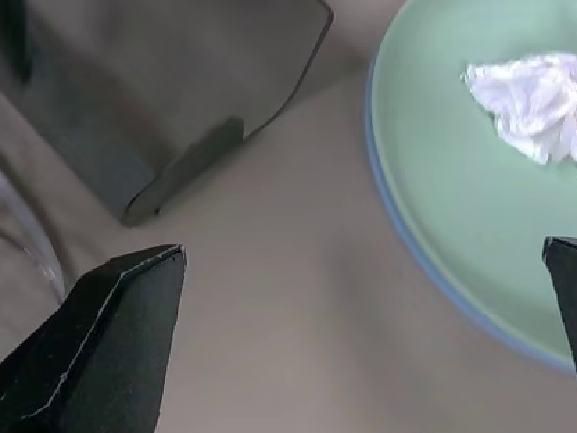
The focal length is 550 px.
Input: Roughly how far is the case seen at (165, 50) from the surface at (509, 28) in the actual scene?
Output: 15.1 cm
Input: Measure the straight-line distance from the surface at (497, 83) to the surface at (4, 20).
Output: 18.5 cm
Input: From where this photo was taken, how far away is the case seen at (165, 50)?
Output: 21.7 cm
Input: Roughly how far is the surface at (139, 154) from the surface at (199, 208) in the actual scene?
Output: 3.4 cm
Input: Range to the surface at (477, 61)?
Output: 23.5 cm
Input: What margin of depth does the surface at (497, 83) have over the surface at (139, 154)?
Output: 5.3 cm
